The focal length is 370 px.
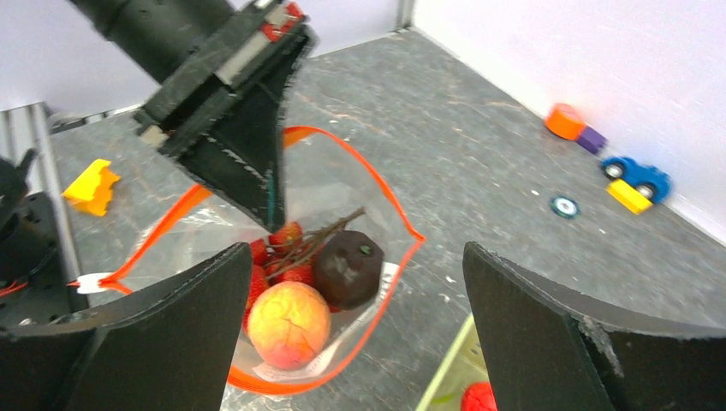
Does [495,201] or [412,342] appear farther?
[495,201]

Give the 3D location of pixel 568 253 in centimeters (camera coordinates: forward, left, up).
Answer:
(46.5, -26.3, -6.0)

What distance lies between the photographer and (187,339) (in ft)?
0.305

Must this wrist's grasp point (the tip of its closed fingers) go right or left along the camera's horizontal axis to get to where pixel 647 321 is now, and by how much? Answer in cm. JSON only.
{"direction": "right", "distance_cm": 5.8}

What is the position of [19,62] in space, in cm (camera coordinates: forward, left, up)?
(53.4, 49.6, 21.0)

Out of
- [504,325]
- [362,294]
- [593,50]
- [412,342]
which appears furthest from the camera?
[593,50]

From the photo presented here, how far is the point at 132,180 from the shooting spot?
497mm

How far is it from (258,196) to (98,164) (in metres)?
0.370

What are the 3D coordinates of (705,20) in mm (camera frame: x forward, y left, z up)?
(443, -413, 223)

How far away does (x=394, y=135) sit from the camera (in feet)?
1.922

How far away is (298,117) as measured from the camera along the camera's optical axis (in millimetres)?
598

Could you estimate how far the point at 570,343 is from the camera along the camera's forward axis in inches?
2.88

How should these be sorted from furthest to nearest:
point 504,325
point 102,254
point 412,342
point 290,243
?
point 102,254 > point 412,342 > point 290,243 > point 504,325

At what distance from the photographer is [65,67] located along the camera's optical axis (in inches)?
22.36

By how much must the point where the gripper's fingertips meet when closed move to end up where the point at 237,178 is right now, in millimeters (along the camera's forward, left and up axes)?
(63, 69, 33)

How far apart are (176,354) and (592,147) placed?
66.0cm

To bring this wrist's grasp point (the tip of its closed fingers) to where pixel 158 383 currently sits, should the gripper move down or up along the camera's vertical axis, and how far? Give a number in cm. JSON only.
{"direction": "down", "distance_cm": 2.2}

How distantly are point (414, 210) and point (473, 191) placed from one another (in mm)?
94

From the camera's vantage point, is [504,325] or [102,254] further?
[102,254]

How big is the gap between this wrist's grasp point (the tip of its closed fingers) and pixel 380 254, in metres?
0.160

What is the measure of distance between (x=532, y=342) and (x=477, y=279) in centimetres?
4.2

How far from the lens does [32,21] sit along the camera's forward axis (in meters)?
0.512

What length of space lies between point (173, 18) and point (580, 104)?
2.075ft

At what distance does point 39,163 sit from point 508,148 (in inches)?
26.82

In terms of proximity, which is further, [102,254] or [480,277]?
[102,254]

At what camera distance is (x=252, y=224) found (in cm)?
24.9

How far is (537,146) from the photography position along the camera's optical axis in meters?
0.589
